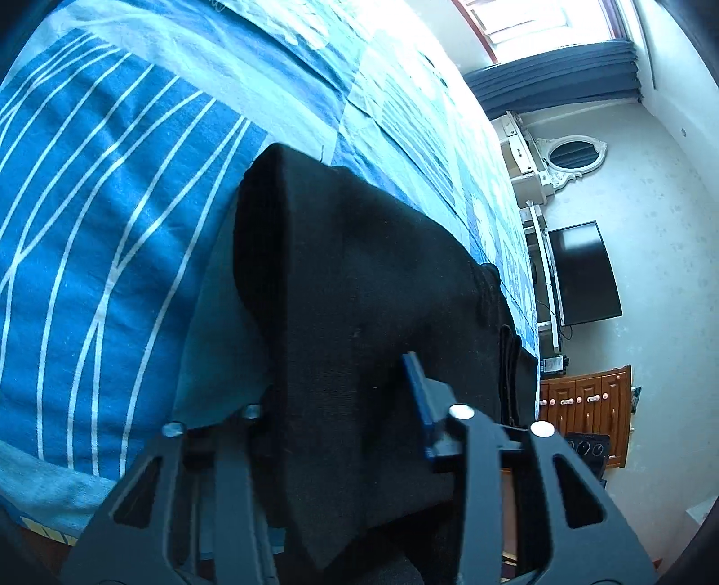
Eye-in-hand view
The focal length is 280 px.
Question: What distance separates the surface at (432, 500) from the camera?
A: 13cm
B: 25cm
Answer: A

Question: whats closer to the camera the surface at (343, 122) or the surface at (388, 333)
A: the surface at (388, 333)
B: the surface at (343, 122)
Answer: A

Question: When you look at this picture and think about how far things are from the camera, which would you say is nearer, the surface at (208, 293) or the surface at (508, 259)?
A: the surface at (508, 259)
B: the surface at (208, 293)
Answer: B

